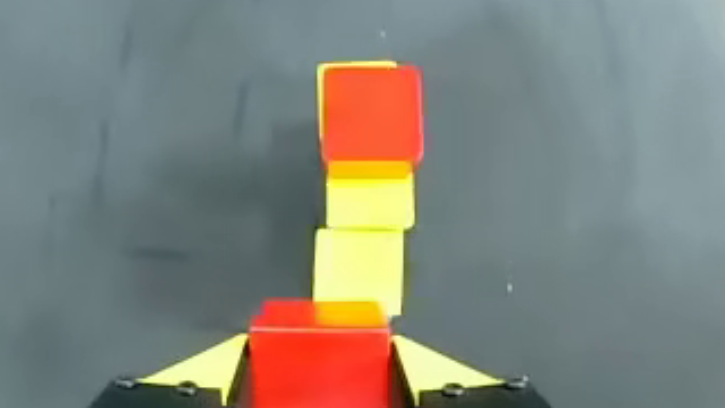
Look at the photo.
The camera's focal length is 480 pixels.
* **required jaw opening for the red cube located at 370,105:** 30 mm
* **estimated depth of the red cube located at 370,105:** 144 mm
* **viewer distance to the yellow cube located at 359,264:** 163 mm
